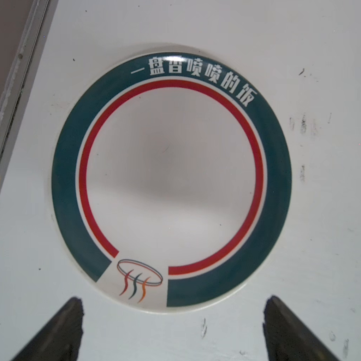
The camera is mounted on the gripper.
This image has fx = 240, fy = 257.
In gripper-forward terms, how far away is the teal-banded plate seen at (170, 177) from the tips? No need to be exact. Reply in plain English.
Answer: In the gripper's forward direction, the gap from the tips to the teal-banded plate seen at (170, 177) measures 11 centimeters.
